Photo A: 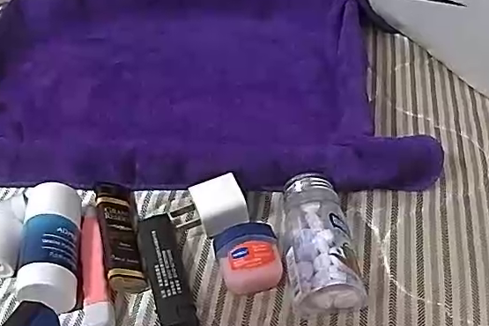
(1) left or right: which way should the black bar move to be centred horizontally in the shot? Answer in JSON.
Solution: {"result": "right"}
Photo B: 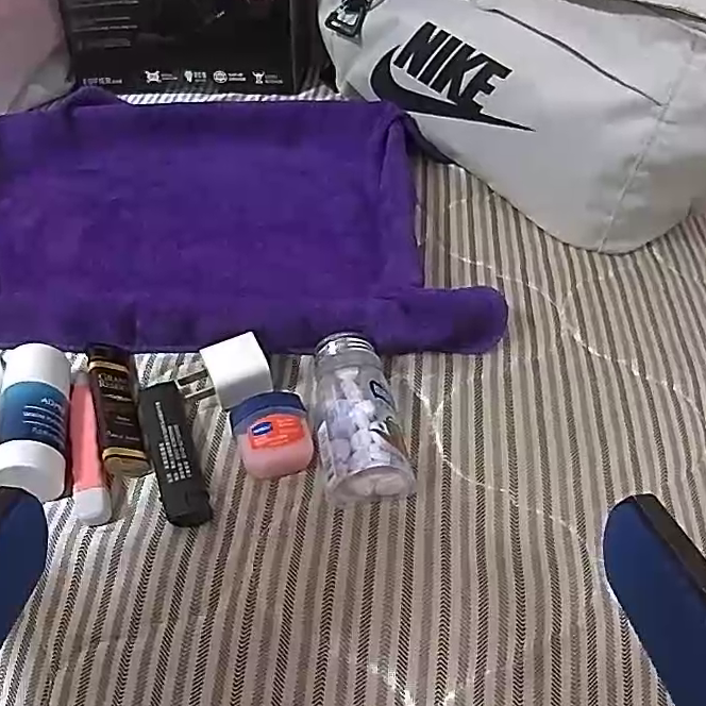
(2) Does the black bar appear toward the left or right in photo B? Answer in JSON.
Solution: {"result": "left"}
